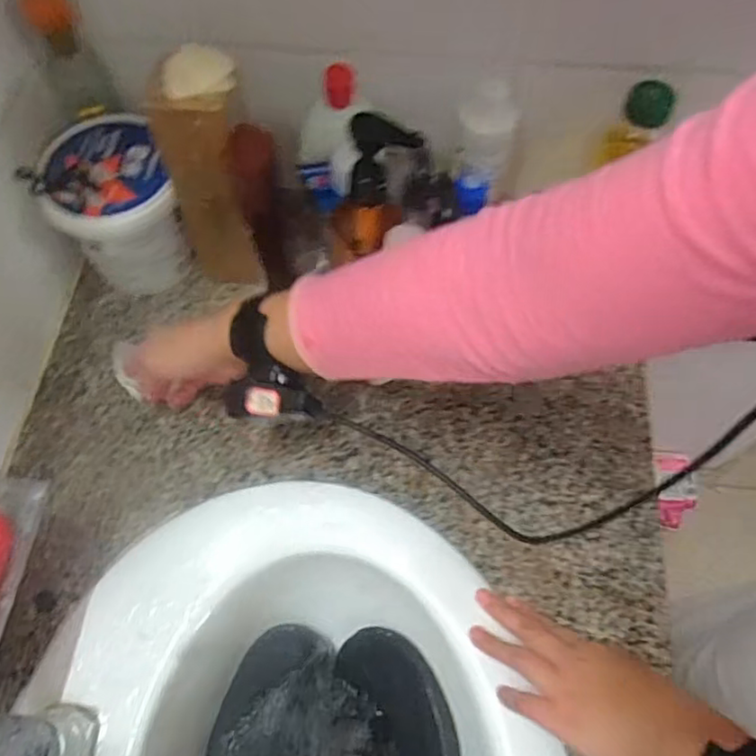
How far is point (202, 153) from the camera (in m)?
0.562
